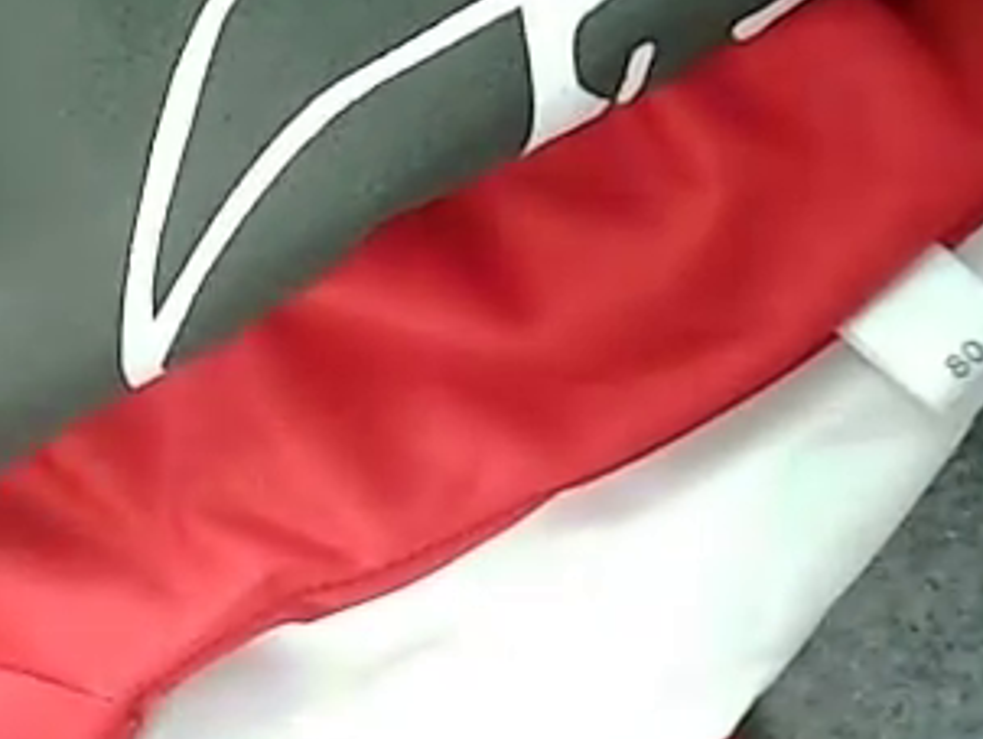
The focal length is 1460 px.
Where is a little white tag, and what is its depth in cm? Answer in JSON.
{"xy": [939, 333], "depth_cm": 16.8}
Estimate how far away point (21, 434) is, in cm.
17.3
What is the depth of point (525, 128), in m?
0.159
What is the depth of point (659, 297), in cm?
17.2
